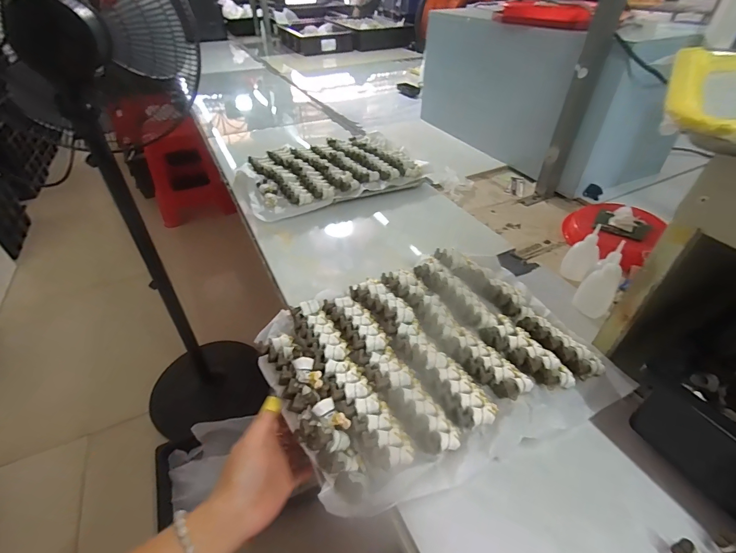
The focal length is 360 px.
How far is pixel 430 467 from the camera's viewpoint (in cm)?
33.5

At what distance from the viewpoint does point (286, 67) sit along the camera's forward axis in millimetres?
2374

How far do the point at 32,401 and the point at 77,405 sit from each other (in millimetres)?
141

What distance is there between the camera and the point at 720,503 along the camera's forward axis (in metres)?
0.332

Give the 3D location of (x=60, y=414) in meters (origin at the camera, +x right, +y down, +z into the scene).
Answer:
(-1.216, 0.546, 1.437)

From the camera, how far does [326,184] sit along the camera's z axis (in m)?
0.737

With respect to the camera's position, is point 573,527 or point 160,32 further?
point 160,32

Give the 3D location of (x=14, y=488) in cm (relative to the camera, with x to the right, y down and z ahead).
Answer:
(-114.5, 68.7, 117.7)

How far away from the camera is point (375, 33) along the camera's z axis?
2.062 meters

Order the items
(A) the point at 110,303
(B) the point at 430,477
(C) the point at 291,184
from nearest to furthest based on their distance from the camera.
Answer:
(B) the point at 430,477 → (C) the point at 291,184 → (A) the point at 110,303

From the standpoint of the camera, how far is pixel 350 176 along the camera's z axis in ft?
2.488

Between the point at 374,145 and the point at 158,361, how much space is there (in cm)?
138.9

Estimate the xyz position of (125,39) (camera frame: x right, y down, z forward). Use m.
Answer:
(-0.491, -0.481, 0.737)

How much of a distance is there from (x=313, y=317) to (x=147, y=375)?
1479mm

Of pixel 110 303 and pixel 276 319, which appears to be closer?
pixel 276 319

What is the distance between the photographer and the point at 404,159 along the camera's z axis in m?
0.820

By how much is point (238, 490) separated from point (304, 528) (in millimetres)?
904

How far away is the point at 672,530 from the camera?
0.324 m

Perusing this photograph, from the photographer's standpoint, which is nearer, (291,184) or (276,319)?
(276,319)

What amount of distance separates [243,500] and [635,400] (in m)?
0.413

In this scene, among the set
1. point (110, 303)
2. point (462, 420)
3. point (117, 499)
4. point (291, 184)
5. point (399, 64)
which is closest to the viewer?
point (462, 420)

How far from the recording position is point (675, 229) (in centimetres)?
32.8

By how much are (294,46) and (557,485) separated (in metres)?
2.507
